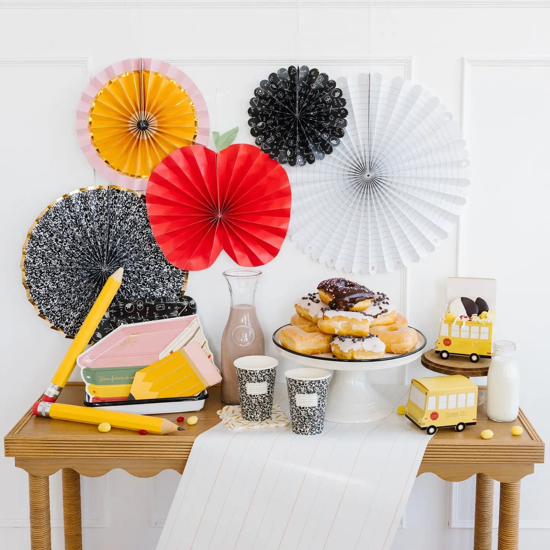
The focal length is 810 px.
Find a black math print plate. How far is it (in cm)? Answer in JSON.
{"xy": [142, 312], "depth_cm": 158.5}
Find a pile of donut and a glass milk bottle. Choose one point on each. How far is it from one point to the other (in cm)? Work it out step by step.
Pile of donut: pixel (346, 324), depth ≈ 138.7 cm
Glass milk bottle: pixel (239, 329), depth ≈ 152.0 cm
Gap across the image ≈ 19.1 cm
Depth gap = 152.0 - 138.7 = 13.3 cm
Total distance = √(gap across the image² + depth gap²) = √(19.1² + 13.3²) = 23.3 cm
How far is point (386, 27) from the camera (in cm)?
156.3
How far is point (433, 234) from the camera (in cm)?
159.7
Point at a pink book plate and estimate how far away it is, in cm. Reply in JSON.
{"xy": [135, 343], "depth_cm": 148.5}
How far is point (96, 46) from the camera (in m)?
1.573
